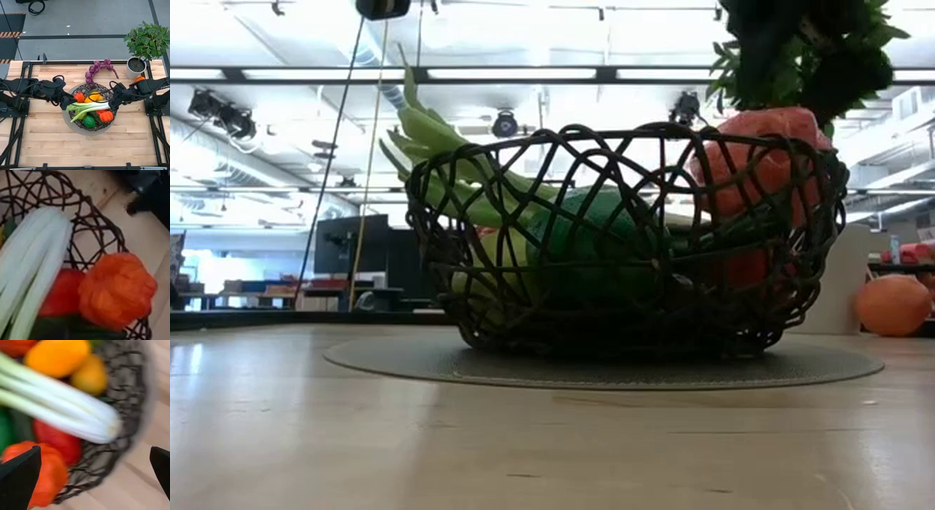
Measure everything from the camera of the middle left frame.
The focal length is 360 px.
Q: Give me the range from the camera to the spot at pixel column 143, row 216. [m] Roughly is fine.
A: About 0.65 meters.
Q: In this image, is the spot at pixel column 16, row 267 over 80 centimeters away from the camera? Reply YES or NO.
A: NO.
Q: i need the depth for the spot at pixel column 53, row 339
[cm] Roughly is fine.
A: About 9 centimeters.
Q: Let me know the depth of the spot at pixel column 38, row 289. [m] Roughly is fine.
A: About 0.34 meters.
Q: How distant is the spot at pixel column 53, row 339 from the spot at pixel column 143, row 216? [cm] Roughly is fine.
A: About 57 centimeters.
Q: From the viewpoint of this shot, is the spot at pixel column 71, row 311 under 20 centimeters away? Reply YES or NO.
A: NO.
